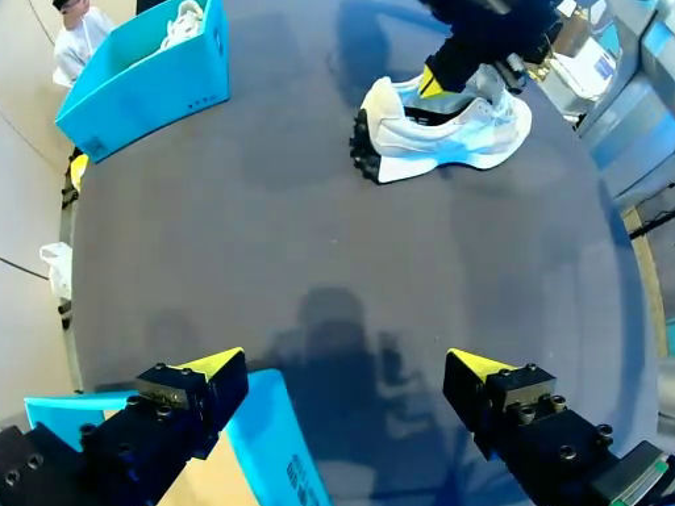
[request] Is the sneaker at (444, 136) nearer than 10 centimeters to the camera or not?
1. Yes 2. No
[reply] 2
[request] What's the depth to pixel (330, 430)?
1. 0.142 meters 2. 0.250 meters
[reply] 2
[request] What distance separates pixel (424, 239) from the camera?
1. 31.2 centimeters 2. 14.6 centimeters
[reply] 1
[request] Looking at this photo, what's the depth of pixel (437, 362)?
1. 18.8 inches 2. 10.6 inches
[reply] 2
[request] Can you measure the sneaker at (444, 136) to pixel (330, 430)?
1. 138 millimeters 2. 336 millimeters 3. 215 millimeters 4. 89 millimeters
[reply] 2
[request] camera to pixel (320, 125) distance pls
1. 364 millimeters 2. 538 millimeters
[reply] 1
